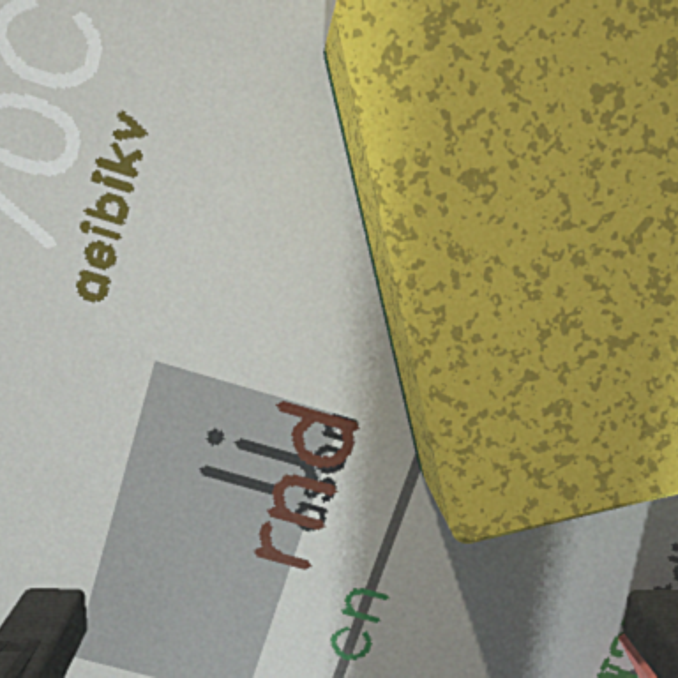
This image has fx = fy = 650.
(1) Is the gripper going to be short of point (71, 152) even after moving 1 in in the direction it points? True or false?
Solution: True
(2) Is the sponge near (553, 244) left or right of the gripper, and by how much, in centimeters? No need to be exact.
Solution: 4 cm right
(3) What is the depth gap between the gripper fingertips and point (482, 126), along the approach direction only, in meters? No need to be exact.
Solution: 0.02 m
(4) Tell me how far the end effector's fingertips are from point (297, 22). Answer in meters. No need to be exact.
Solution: 0.12 m
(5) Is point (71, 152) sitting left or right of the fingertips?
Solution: Left
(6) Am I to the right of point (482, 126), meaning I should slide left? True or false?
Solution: False
